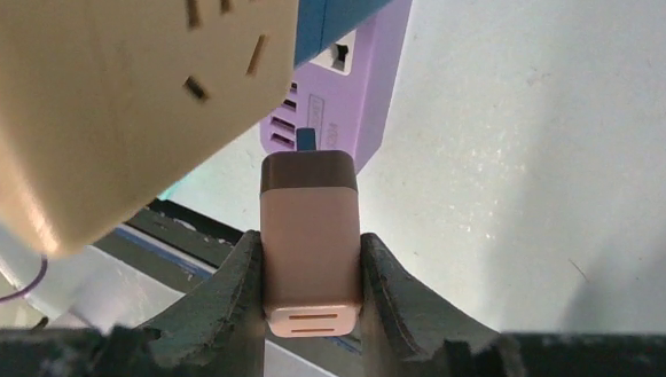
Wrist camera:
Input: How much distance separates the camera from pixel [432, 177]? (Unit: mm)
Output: approximately 235 millimetres
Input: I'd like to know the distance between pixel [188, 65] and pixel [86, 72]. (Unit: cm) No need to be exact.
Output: approximately 2 centimetres
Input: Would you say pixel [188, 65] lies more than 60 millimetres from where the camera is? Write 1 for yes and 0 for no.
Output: 1
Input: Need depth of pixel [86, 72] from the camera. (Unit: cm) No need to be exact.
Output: approximately 7 centimetres
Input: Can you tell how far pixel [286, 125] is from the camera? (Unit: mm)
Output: approximately 219 millimetres
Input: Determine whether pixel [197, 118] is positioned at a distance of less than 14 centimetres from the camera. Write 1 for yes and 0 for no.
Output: 1
